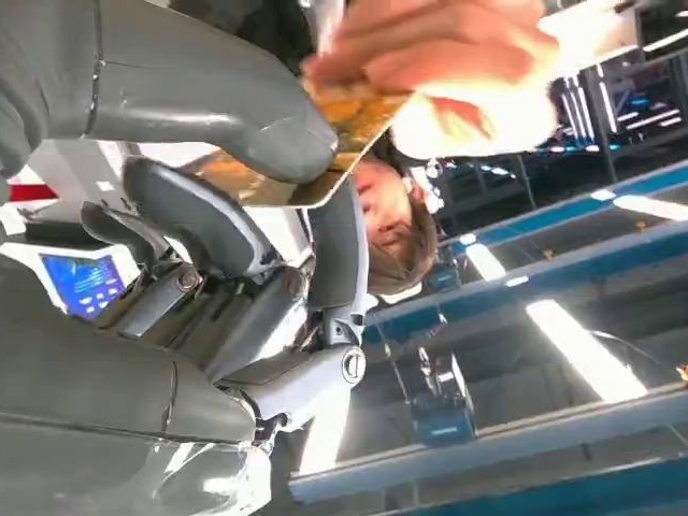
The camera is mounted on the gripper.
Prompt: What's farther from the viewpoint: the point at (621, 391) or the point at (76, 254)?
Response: point at (621, 391)

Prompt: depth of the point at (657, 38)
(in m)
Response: 2.47

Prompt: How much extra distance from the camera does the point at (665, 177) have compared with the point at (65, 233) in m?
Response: 3.90

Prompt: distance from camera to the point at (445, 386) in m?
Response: 2.07

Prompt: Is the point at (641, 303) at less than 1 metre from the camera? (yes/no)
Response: no

